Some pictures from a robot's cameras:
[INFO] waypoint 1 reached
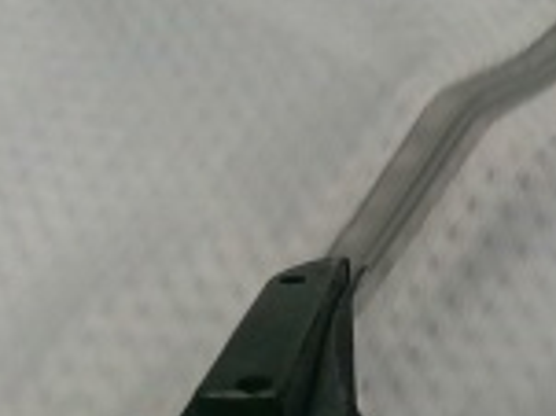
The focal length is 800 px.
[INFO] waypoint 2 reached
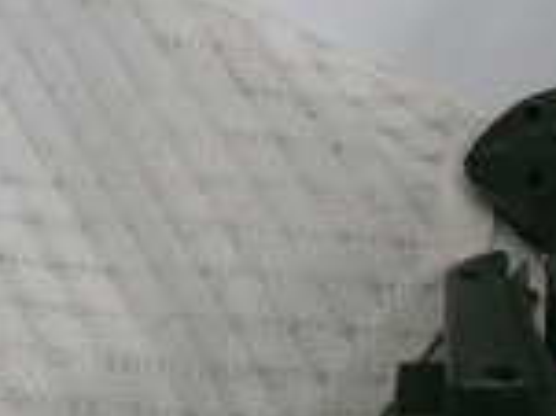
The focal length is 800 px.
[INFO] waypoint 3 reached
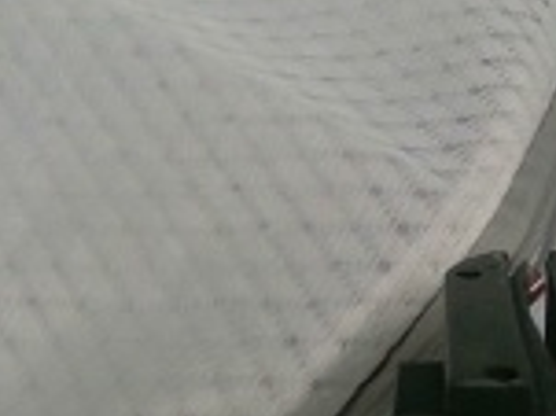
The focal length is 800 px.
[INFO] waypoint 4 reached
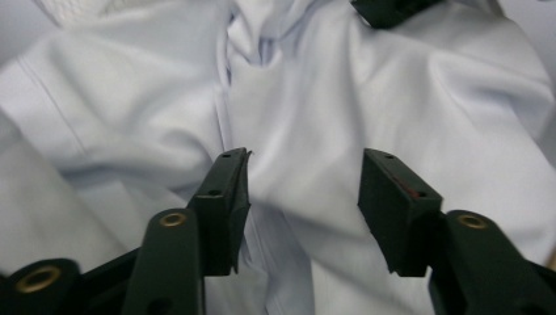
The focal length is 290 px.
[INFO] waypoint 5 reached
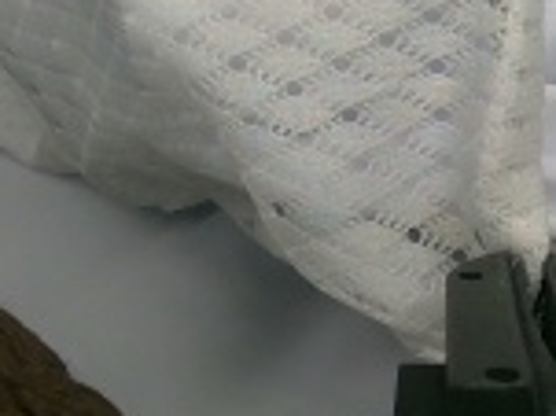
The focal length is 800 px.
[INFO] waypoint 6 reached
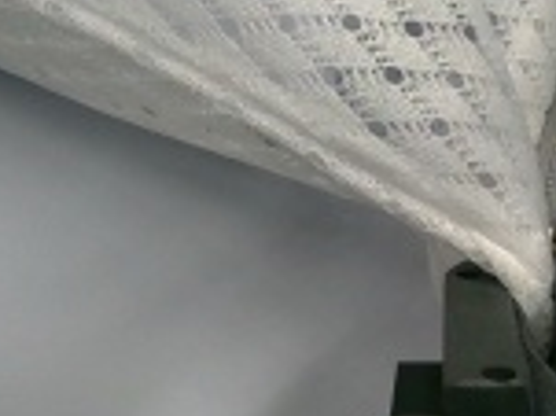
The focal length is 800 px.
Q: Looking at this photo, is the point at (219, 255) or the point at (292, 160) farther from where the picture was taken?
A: the point at (219, 255)
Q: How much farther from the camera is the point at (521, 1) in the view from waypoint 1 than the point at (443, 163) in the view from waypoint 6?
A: 0.121 m
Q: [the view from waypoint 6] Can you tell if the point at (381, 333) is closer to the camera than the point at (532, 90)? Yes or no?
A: no
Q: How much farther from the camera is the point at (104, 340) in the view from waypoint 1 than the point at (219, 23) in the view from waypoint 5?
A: 0.060 m
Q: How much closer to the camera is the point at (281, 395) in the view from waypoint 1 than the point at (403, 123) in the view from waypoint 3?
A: 0.110 m
